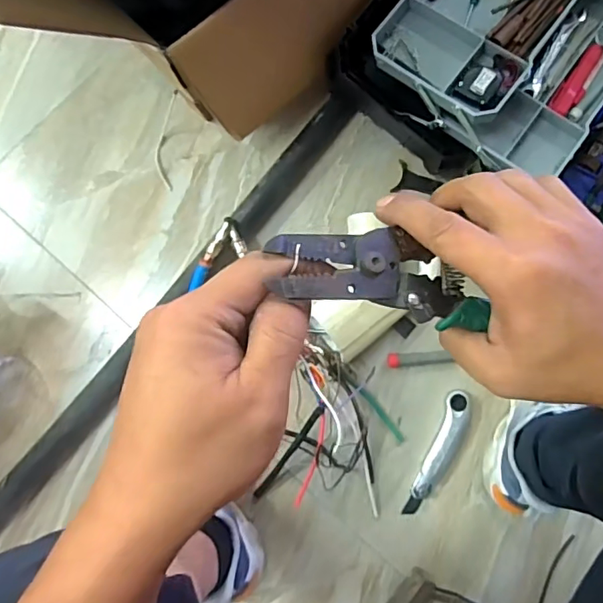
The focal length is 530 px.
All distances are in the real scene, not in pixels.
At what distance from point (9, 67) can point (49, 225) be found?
283 millimetres

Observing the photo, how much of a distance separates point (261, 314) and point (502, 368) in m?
0.111

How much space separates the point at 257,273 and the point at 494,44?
54.1 cm

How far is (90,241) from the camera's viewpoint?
0.827 metres

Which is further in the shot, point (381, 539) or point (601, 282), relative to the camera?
point (381, 539)

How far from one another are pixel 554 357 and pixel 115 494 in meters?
0.181

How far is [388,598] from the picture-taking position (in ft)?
2.409

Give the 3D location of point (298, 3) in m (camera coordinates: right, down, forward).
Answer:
(-0.004, -0.363, 0.612)

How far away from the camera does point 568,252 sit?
0.702ft

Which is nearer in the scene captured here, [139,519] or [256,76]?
[139,519]

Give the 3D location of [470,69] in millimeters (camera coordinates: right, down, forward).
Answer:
(209, -286, 607)

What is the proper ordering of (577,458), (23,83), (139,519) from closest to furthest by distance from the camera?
(139,519) → (577,458) → (23,83)

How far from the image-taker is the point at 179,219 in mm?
805

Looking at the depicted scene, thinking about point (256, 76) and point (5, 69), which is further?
point (5, 69)

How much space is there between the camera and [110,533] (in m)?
0.209

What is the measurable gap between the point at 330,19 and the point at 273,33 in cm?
8.9

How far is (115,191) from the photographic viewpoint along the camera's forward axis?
32.63 inches

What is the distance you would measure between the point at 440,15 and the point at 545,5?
132mm

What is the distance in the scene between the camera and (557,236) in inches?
8.52

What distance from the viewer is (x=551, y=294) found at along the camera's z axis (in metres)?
0.212

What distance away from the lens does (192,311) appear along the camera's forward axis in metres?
0.213

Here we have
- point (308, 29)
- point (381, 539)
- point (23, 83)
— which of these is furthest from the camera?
point (23, 83)

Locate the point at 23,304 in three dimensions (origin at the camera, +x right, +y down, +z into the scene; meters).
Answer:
(-0.395, 0.000, 0.812)
